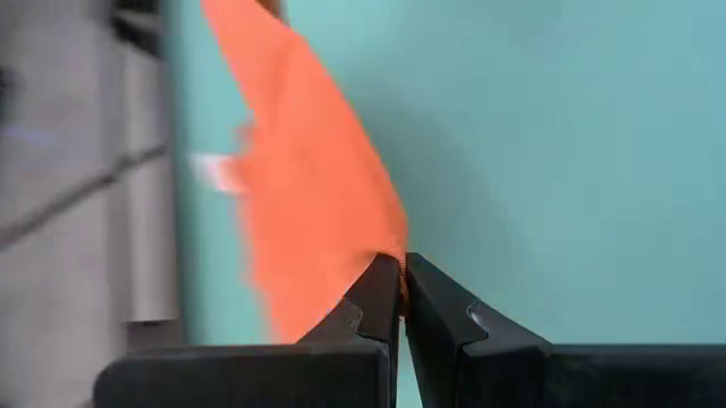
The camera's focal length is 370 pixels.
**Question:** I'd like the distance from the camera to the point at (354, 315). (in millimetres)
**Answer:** About 68 millimetres

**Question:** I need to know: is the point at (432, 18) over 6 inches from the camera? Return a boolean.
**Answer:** True

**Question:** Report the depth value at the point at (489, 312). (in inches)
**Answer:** About 2.7 inches

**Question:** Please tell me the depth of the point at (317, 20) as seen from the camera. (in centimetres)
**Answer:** About 36.8 centimetres

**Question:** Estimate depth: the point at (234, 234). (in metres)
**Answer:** About 0.357 metres

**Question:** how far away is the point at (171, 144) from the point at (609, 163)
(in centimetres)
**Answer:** About 43.6 centimetres

